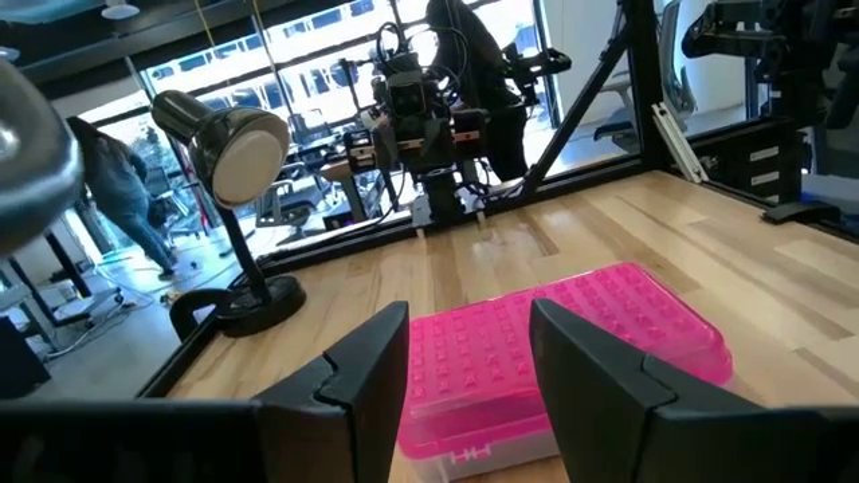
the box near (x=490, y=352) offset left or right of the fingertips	right: 1 inch
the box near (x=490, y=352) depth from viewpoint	12 inches
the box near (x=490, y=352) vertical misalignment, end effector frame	down: 5 inches
